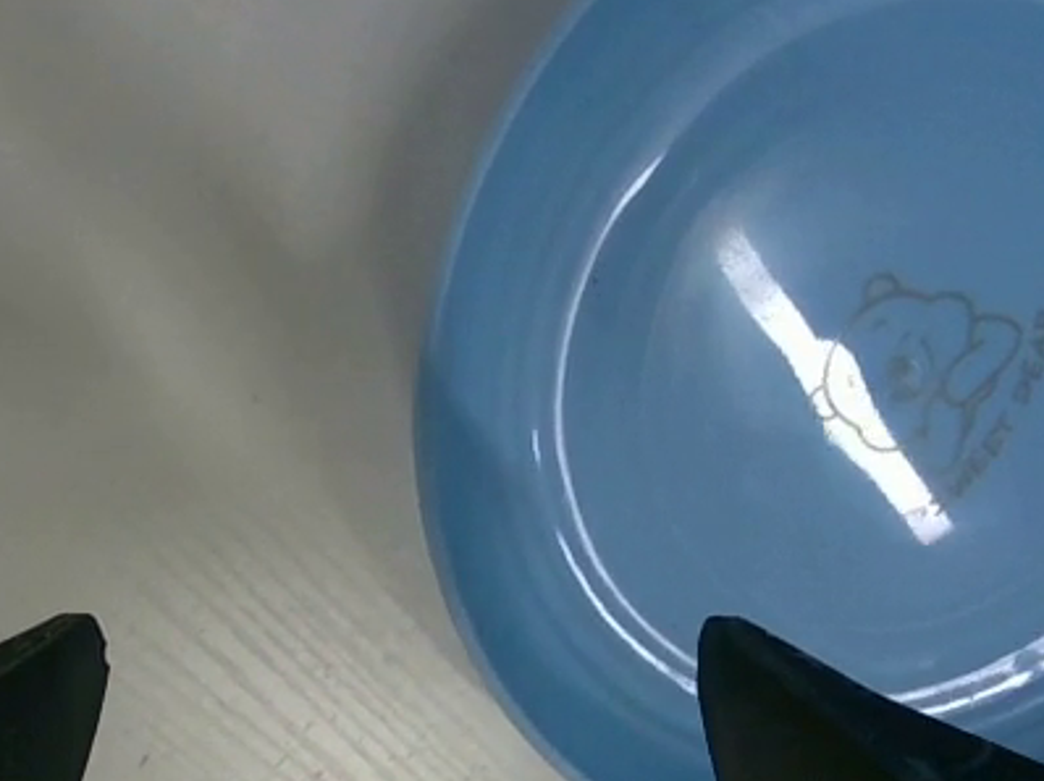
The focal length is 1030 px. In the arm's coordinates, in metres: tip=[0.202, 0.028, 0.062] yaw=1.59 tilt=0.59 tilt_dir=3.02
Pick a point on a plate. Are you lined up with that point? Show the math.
Plate: at (856, 326)
Going straight down, the gripper lands at: (398, 522)
Error right in the picture ≈ 0.088 m
Error up in the picture ≈ 0.036 m
Picture right, in the arm's axes = (cos(yaw), sin(yaw)) = (cos(1.59), sin(1.59)) = (-0.019, 1.000)
Picture up, in the arm's axes = (-sin(yaw), cos(yaw)) = (-1.000, -0.019)
Move = error right × picture right + error up × picture up = 0.088 × (-0.019, 1.000) + 0.036 × (-1.000, -0.019) = (-0.038, 0.087) m
Target = tip + move = (0.202, 0.028) + (-0.038, 0.087) = (0.164, 0.115) m
Length of the move = √((-0.038)² + 0.087²) = 0.095 m
Lined up (within 0.02 m)? 0.095 ≥ 0.02, so no
